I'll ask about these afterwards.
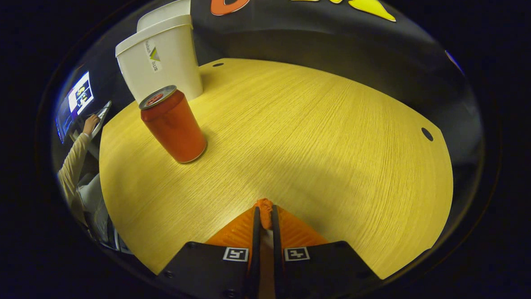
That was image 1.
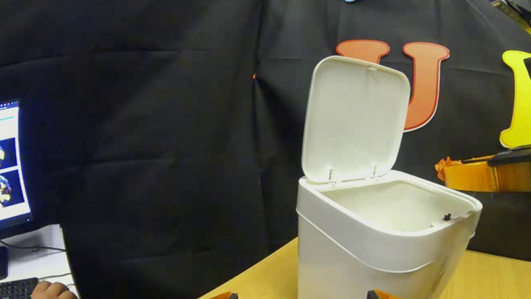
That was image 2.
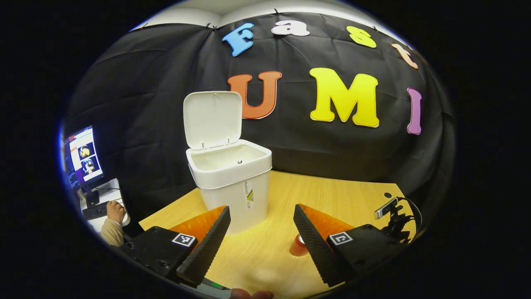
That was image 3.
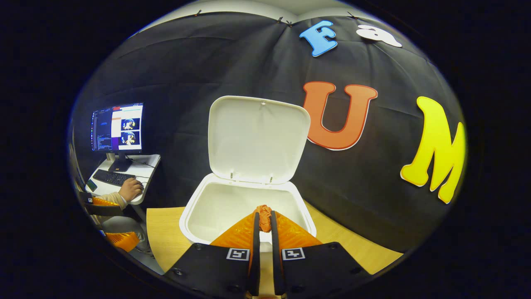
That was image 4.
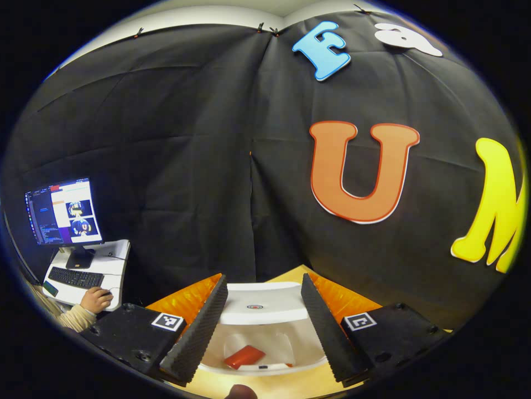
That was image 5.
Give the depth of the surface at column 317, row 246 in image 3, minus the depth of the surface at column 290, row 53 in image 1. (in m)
-0.328 meters
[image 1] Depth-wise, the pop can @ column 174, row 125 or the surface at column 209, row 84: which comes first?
The pop can @ column 174, row 125
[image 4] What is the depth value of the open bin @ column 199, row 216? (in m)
0.197 meters
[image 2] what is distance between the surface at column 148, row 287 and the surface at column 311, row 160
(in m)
0.804 meters
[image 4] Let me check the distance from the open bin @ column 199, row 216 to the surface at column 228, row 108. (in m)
0.232 meters
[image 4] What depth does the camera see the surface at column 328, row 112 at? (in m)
0.452 meters
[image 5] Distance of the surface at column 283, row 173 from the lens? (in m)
0.622 meters
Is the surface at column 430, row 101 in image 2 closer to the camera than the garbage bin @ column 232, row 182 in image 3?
No
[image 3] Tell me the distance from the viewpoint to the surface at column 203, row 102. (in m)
0.327 meters
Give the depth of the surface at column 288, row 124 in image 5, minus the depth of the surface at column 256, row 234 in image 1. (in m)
0.481 meters
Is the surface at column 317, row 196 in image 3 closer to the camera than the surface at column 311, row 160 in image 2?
No
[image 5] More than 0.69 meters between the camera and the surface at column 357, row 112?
No
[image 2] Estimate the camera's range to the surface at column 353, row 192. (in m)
0.359 meters
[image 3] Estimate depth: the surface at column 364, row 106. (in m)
0.442 meters
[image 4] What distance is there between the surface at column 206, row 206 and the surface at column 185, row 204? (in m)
0.959 meters
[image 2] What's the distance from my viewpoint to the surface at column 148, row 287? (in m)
0.722 meters
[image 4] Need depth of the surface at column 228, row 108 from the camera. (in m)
0.222 meters
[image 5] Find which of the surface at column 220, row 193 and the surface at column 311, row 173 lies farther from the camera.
The surface at column 220, row 193
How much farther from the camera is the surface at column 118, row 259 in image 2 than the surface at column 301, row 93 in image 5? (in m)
0.175 meters
